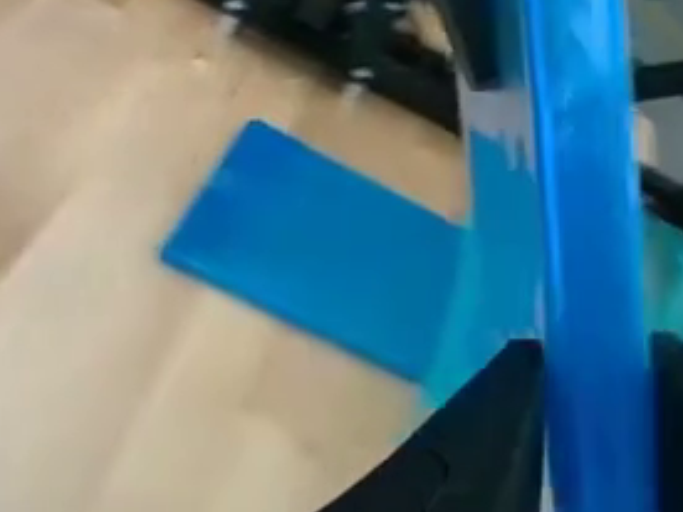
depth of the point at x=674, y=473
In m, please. About 0.08 m
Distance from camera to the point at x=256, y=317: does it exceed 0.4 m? Yes
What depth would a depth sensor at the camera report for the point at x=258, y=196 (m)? About 0.55 m
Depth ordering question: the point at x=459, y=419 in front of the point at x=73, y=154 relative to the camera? Yes
